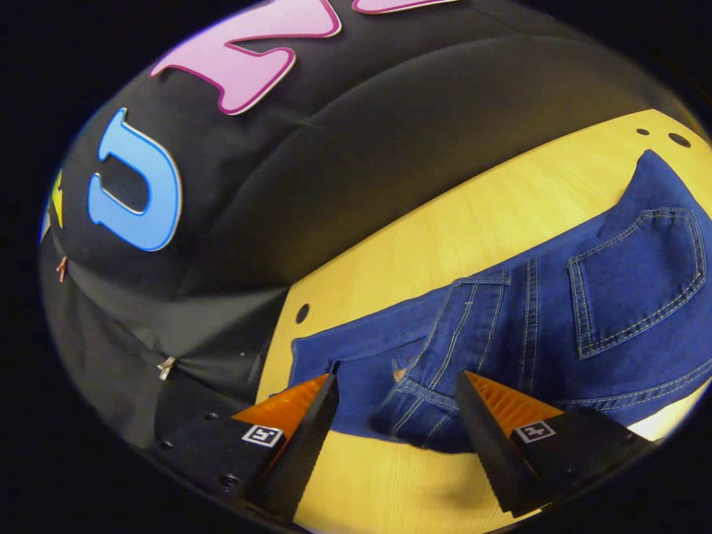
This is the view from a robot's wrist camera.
Prompt: what depth is pixel 442,124 at
Response: about 244 mm

Prompt: Pixel 480,431 or pixel 239,193: which one is nearer the camera?
Response: pixel 480,431

Prompt: Range to pixel 534,233?
Response: about 229 mm

Prompt: Quick one: depth of pixel 472,397?
Response: about 99 mm

Prompt: Pixel 418,174 is how far from the camera?
Response: about 329 mm

Prompt: From the viewpoint of this shot, is pixel 320,171 under 170 mm away? True or false?
Response: false

